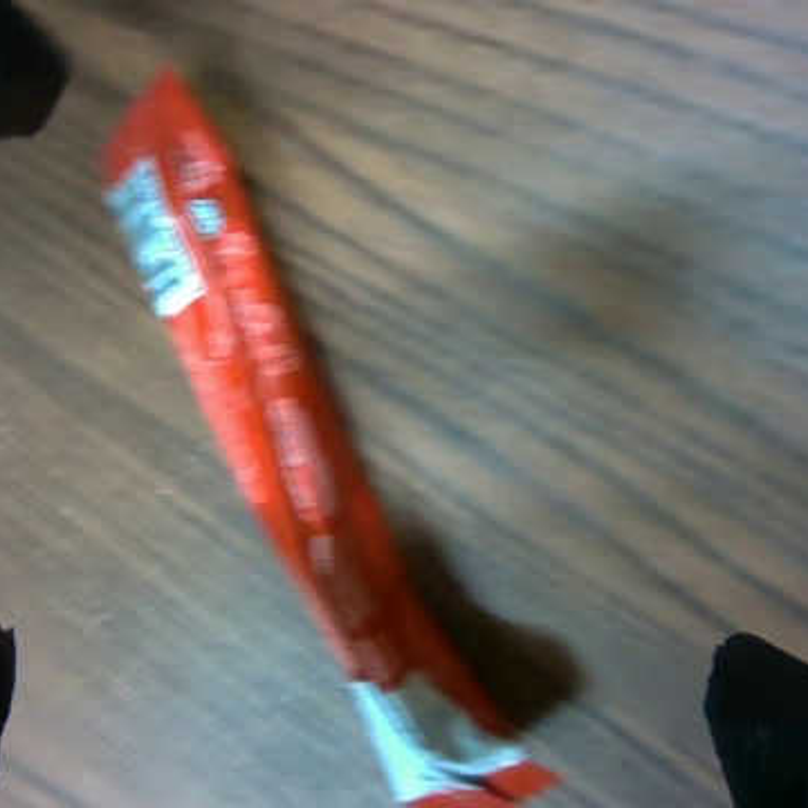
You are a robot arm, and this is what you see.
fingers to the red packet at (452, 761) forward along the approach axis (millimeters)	17
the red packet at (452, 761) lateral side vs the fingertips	right
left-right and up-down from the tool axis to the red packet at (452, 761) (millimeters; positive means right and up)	15, -38
